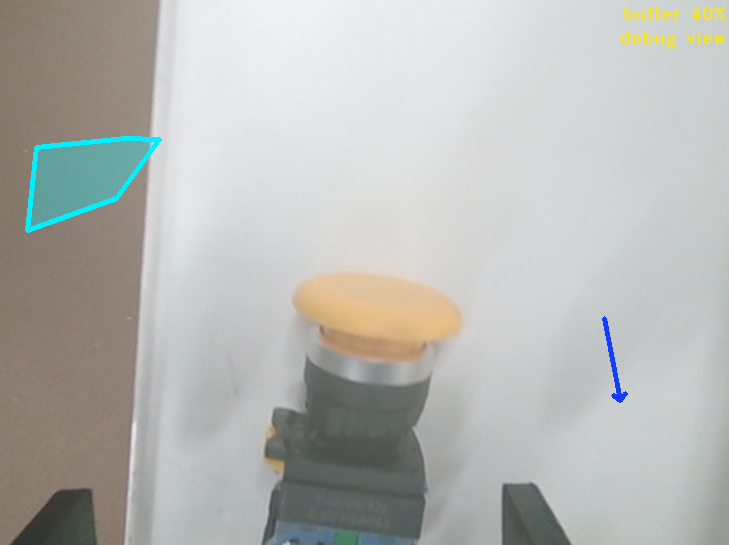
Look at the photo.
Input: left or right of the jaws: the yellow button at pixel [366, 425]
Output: right
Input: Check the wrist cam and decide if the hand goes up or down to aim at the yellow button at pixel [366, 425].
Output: up
